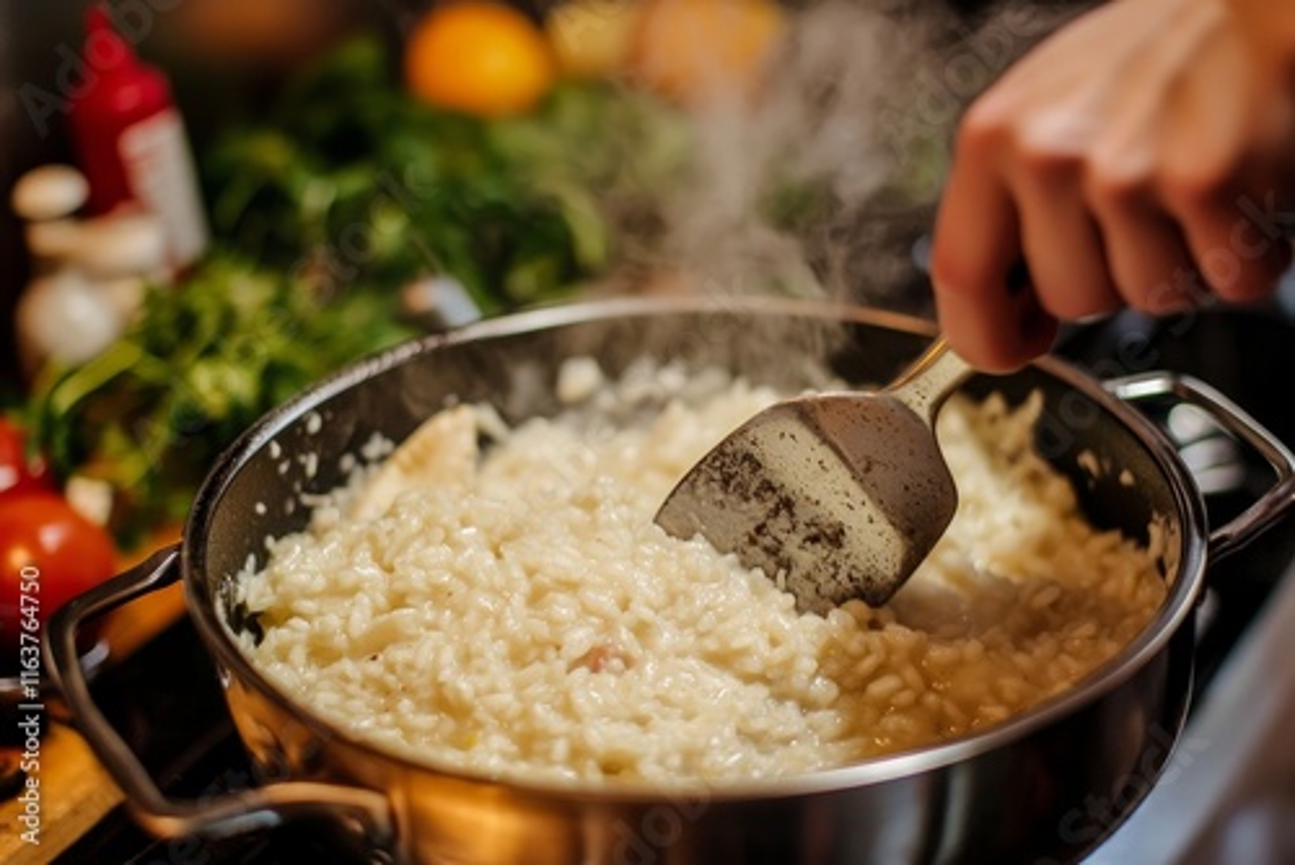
Question: what is distance of the pot handle @ <135, 775> to the camera
Use millimeters. Number only.
Answer: 524

Question: Tell me the distance from the viewpoint to the point at <444, 710>. Use millimeters. Number only.
Answer: 599

Question: The point at <1029, 407> and the creamy risotto: which one is nearer to the camera?
Answer: creamy risotto

